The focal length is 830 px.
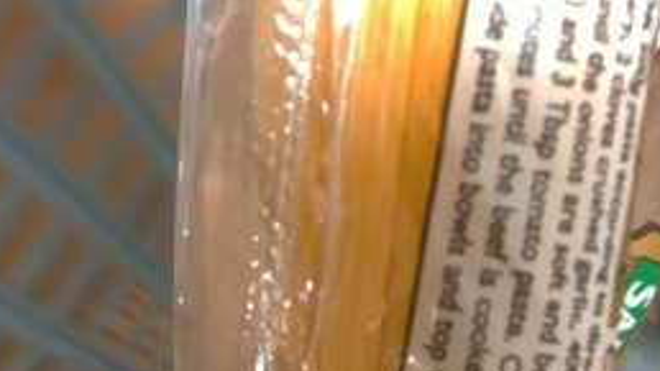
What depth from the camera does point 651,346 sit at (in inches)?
12.81

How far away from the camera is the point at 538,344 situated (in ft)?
0.177

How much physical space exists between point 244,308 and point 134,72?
0.194m

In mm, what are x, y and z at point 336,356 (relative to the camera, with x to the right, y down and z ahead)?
(1, 12, 58)

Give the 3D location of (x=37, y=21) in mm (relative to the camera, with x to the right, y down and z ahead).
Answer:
(-72, -40, 211)

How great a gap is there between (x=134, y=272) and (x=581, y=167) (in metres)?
0.250

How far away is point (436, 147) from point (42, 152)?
19.7 centimetres

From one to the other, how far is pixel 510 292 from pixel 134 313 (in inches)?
10.15

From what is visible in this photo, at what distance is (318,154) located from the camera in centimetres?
5.9

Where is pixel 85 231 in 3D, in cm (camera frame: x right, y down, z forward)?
(-7.4, 1.4, 26.0)

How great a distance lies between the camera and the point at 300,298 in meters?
0.060

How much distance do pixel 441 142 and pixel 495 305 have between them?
0.011 meters

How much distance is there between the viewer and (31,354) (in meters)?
0.260

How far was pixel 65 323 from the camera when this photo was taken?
26.8 cm

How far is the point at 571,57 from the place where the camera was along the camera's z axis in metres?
0.053

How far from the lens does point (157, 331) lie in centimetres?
31.3

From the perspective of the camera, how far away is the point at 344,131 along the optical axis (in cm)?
5.8
